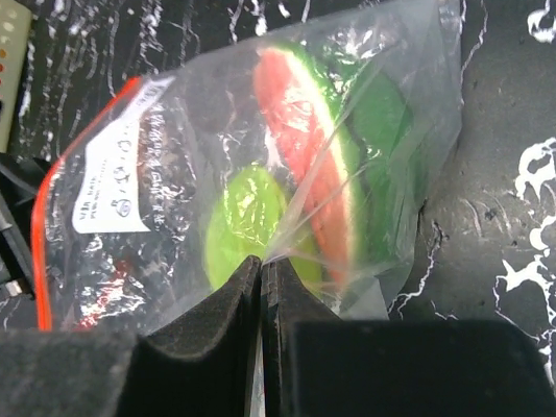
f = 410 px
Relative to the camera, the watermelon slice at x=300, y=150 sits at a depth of 168 mm.
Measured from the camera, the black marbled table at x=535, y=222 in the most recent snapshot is 190 mm away.
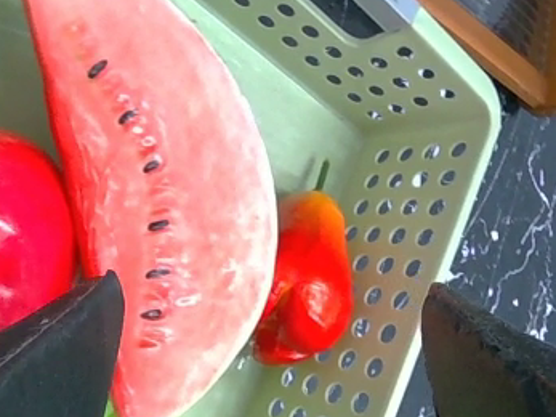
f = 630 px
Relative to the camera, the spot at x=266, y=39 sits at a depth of 293 mm.
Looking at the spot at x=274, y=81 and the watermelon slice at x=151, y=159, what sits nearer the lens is the watermelon slice at x=151, y=159.
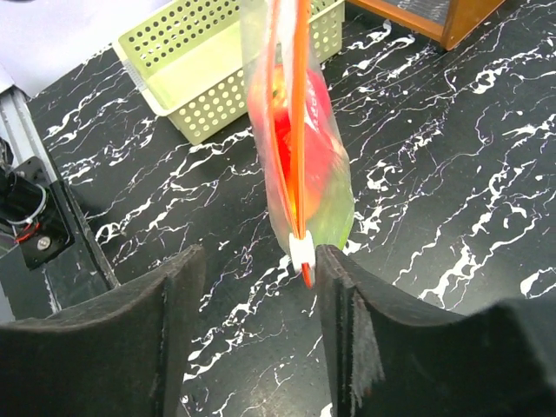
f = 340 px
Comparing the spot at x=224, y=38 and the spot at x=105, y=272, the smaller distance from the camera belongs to the spot at x=105, y=272.
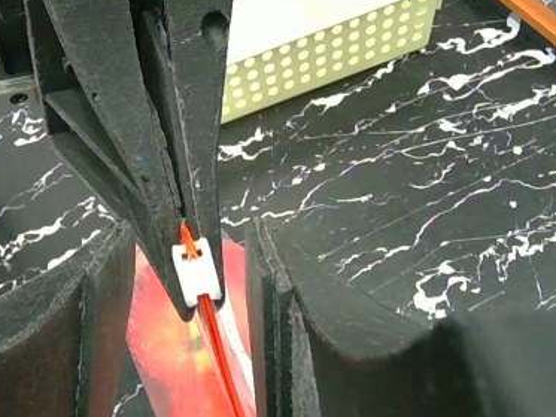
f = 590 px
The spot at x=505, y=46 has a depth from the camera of 521 mm.
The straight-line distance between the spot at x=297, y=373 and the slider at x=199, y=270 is 82 mm.
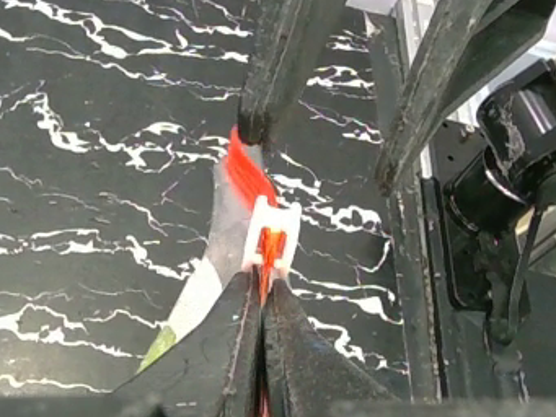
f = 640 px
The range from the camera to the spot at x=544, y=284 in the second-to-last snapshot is 422 mm.
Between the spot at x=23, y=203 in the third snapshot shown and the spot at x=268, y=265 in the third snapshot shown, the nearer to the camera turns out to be the spot at x=268, y=265 in the third snapshot shown.
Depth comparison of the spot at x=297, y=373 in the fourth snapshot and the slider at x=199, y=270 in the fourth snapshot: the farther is the slider at x=199, y=270 in the fourth snapshot.
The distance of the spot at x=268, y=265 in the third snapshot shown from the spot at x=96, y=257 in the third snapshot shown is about 236 mm.
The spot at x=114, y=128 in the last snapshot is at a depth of 494 mm.
